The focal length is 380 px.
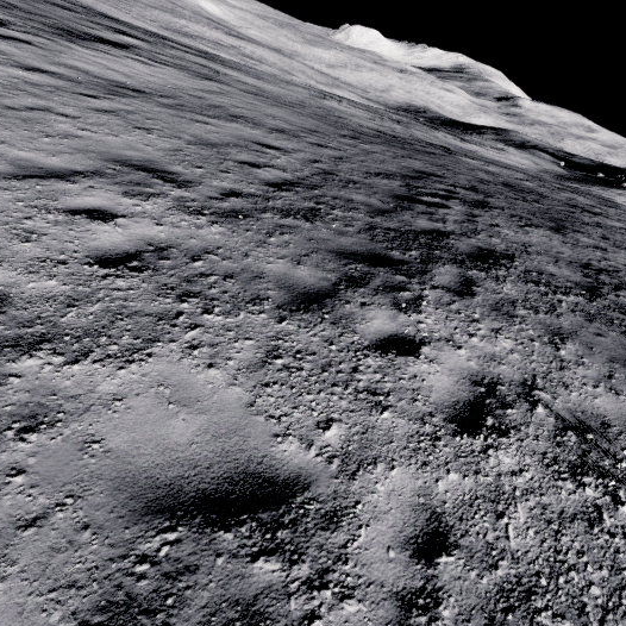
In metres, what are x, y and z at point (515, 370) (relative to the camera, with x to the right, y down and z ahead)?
(2.31, 0.67, 4.35)

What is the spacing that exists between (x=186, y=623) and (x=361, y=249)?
5.06 metres

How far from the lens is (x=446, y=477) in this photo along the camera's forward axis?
304 centimetres

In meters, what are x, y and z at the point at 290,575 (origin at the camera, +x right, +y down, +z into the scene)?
(-0.14, 1.61, 2.25)

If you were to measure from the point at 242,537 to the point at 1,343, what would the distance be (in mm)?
2503

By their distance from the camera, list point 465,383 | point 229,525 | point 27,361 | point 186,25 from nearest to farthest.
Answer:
point 229,525, point 27,361, point 465,383, point 186,25

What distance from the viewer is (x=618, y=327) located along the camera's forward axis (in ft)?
19.8

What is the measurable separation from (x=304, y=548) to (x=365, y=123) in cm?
2029

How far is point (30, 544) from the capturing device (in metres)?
2.04

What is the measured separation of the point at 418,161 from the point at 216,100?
281 inches

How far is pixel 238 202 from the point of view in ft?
21.1

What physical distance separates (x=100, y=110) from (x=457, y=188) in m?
9.43

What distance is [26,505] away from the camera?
7.19 feet

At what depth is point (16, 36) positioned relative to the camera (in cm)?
1100

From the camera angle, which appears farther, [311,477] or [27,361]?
[27,361]

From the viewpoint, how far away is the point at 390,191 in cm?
943

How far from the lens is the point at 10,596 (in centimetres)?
184

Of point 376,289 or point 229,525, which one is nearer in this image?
point 229,525

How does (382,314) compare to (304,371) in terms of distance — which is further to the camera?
(382,314)

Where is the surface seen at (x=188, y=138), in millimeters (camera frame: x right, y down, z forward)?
(-2700, -3749, 8438)

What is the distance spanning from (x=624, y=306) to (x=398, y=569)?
23.3 feet

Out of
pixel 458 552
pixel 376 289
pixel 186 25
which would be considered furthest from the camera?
pixel 186 25

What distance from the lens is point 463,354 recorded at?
4.36m
